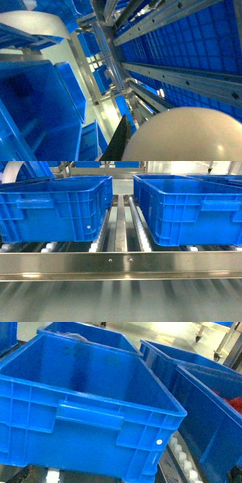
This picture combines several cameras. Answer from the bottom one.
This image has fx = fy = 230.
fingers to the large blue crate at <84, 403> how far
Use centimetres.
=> 25.7
